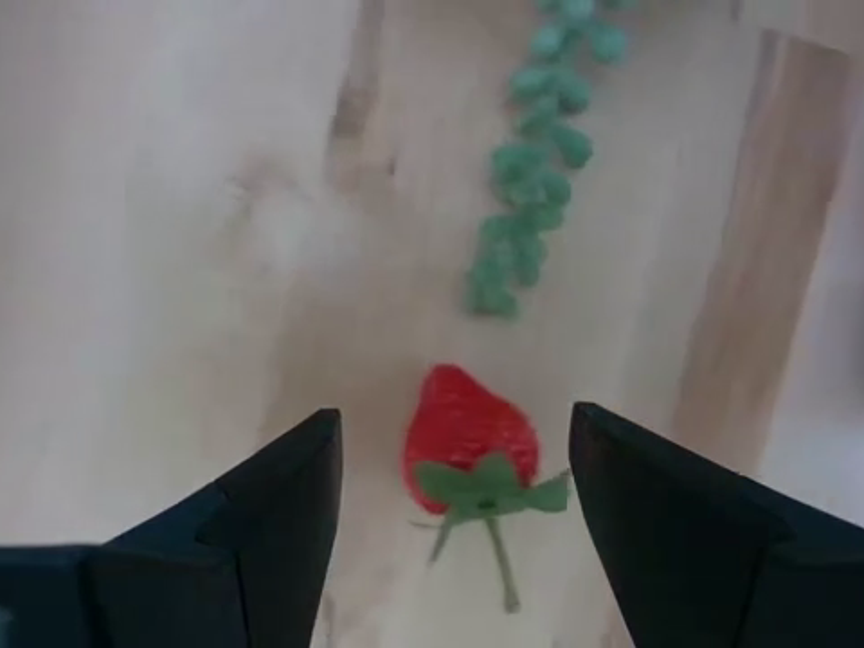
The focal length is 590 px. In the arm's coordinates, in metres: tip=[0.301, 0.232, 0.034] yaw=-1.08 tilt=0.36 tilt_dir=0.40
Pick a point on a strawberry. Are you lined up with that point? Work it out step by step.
Strawberry: at (472, 440)
Where the gripper would land: (444, 418)
Offset right in the picture ≈ 0.005 m
Offset up in the picture ≈ -0.004 m
Picture right, in the arm's axes = (cos(yaw), sin(yaw)) = (cos(-1.08), sin(-1.08)) = (0.471, -0.882)
Picture up, in the arm's axes = (-sin(yaw), cos(yaw)) = (0.882, 0.471)
Move = offset right × picture right + offset up × picture up = 0.005 × (0.471, -0.882) + (-0.004) × (0.882, 0.471) = (-0.001, -0.006) m
Goal = tip + move = (0.301, 0.232) + (-0.001, -0.006) = (0.300, 0.226) m
Distance to move = √((-0.001)² + (-0.006)²) = 0.006 m
Lined up (within 0.02 m)? 0.006 < 0.02, so yes
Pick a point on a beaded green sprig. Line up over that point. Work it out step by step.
Beaded green sprig: at (548, 152)
Where the gripper would land: (444, 418)
Offset right in the picture ≈ 0.027 m
Offset up in the picture ≈ 0.063 m
Picture right, in the arm's axes = (cos(yaw), sin(yaw)) = (cos(-1.08), sin(-1.08)) = (0.471, -0.882)
Picture up, in the arm's axes = (-sin(yaw), cos(yaw)) = (0.882, 0.471)
Move = offset right × picture right + offset up × picture up = 0.027 × (0.471, -0.882) + 0.063 × (0.882, 0.471) = (0.068, 0.006) m
Goal = tip + move = (0.301, 0.232) + (0.068, 0.006) = (0.369, 0.238) m
Distance to move = √(0.068² + 0.006²) = 0.068 m
Lined up already (within 0.02 m)? 0.068 ≥ 0.02, so no
